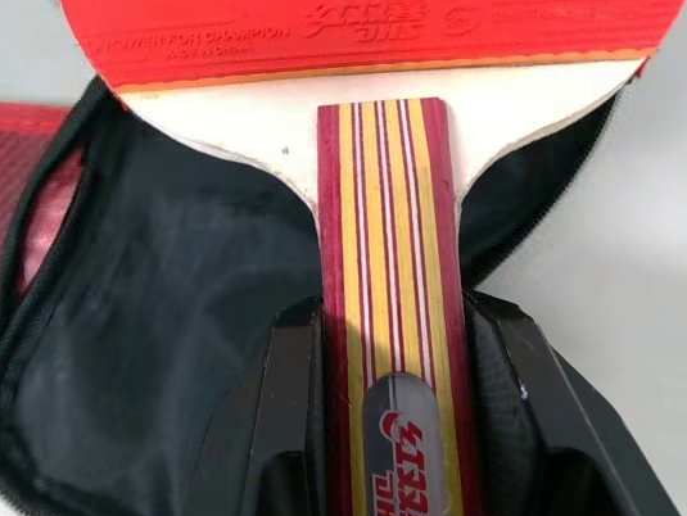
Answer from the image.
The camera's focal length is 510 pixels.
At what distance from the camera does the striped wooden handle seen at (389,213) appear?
About 0.091 metres
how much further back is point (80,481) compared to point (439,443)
About 0.082 metres
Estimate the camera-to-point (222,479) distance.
About 0.056 metres
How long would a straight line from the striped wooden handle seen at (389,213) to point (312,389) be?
About 0.038 metres
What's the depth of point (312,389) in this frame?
About 0.066 metres
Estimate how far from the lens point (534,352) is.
About 0.070 metres
